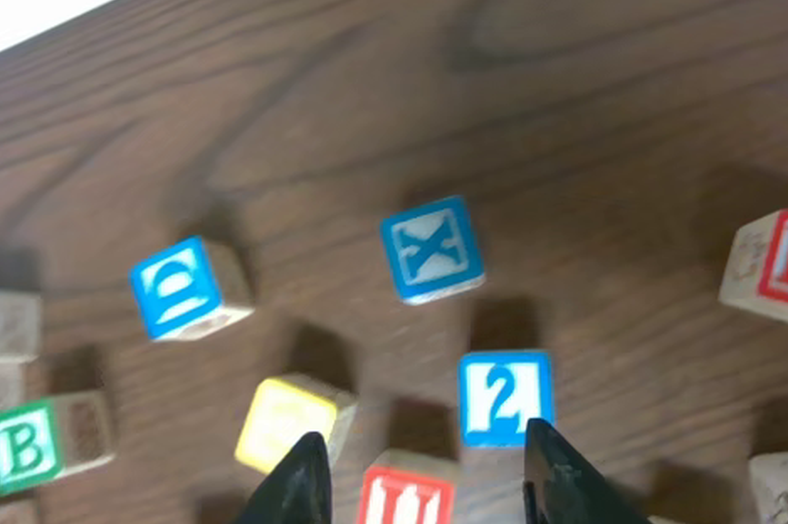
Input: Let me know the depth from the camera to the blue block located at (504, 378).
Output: Approximately 18.1 centimetres.
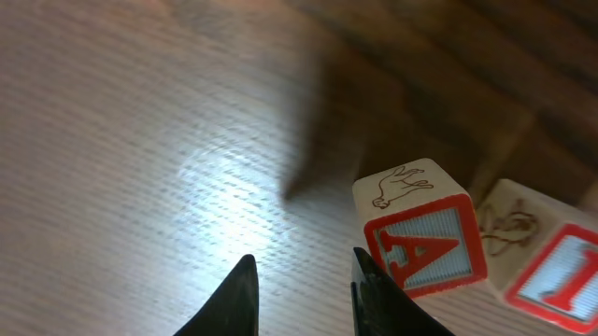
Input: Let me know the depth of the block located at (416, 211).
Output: Approximately 8.0 centimetres.
